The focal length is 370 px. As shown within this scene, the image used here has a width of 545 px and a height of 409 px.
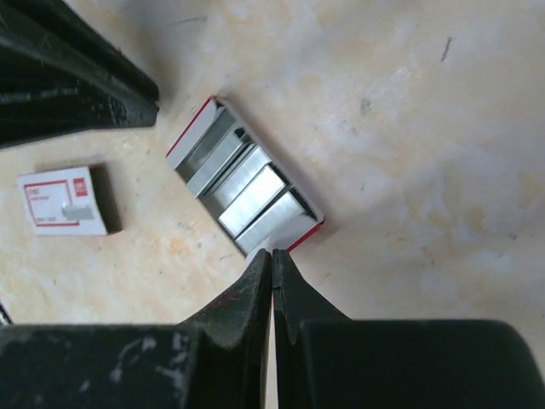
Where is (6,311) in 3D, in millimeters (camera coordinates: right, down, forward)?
(-219, 88, 305)

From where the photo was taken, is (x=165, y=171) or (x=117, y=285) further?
(x=117, y=285)

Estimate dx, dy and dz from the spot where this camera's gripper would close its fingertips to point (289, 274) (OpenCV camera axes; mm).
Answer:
(5, 0, -38)

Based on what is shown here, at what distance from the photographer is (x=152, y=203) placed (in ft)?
0.647

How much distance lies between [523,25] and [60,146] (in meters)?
0.229

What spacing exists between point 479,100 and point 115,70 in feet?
0.445

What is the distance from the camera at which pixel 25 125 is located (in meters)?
0.145

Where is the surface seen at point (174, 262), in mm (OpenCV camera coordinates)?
(-53, 32, 201)

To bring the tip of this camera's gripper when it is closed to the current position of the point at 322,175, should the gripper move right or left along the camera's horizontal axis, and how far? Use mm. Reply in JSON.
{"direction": "right", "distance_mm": 20}

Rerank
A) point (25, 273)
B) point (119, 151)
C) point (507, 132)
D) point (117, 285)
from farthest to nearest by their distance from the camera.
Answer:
point (25, 273) > point (117, 285) > point (119, 151) > point (507, 132)

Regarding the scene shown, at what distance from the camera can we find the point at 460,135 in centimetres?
12.3

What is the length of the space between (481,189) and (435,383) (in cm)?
11.3

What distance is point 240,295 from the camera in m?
0.095

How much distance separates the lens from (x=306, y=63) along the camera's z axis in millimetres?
141

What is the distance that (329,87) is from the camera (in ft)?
0.455

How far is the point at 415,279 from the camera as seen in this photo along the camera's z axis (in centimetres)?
14.3

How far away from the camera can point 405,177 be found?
13.5 centimetres

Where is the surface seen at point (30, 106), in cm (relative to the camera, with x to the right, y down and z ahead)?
(-9.1, -3.7, 14.0)

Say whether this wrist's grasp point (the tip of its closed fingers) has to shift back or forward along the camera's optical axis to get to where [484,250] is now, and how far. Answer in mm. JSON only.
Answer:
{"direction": "back", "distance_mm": 20}

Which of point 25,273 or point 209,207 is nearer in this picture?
point 209,207

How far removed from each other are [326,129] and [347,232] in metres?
0.043

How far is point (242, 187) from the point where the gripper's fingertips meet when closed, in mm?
32

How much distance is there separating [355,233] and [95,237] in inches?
6.36

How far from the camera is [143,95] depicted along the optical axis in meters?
0.160

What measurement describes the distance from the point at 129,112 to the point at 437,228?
5.29 inches

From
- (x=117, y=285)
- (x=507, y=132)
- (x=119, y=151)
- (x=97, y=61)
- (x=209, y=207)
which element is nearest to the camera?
(x=507, y=132)
